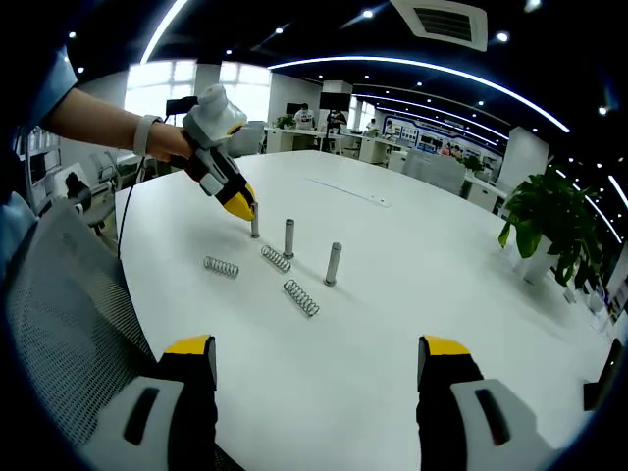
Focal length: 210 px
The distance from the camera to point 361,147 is 197.4 in.
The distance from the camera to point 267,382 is 5.9 in.
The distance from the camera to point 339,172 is 31.8 in.
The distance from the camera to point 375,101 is 225.3 in.
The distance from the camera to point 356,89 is 211.9 in.
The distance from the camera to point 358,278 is 11.2 in.
